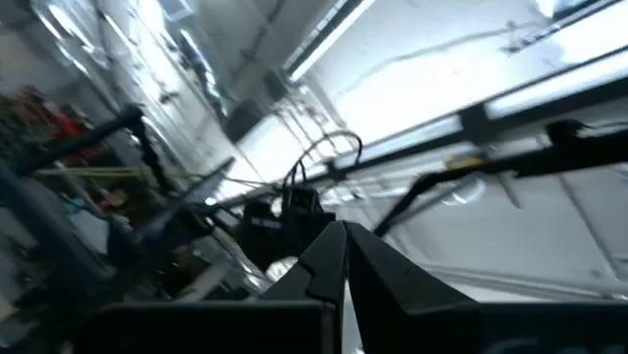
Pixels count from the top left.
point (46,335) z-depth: 60 centimetres.
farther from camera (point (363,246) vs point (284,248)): Point (284,248).
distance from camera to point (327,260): 8 centimetres.
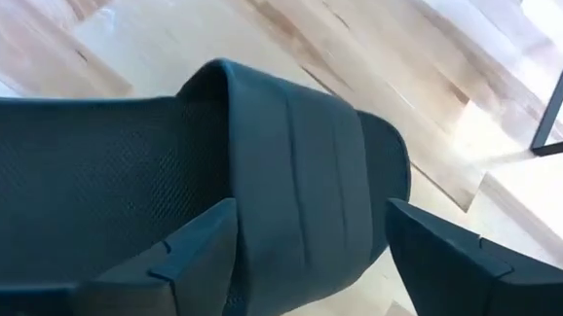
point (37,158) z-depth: 14 centimetres.
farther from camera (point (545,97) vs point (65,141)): Point (545,97).
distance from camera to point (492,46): 28 centimetres.
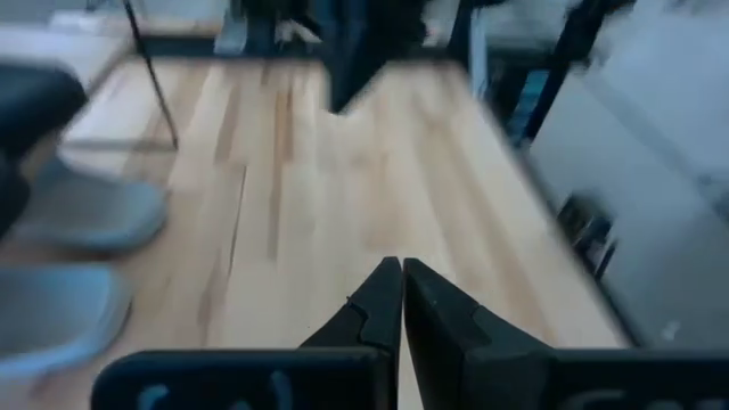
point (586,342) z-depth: 37 centimetres.
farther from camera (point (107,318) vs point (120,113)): Point (120,113).
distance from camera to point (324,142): 56 centimetres.
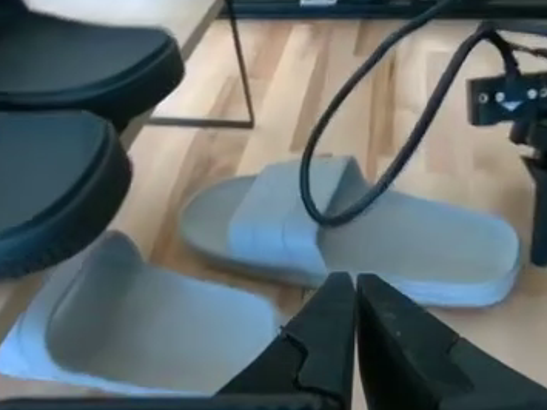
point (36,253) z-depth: 21 centimetres.
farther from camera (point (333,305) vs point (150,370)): Point (150,370).
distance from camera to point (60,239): 21 centimetres.
